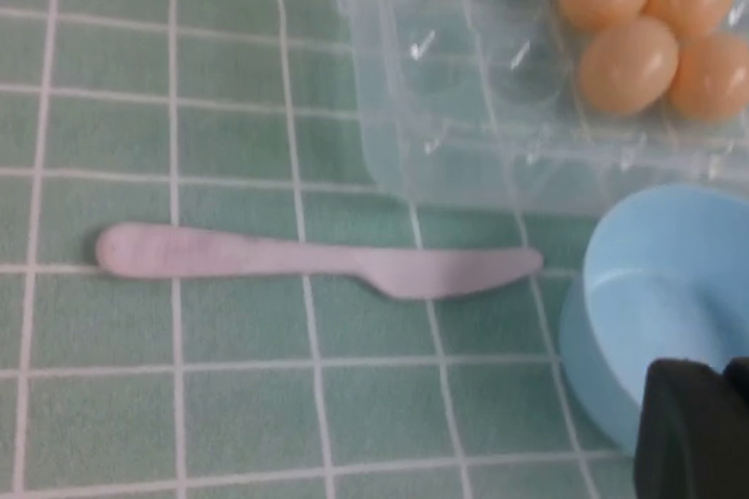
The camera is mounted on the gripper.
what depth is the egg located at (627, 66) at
I'd estimate 15.2 inches.
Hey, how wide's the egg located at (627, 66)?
1.9 inches wide.
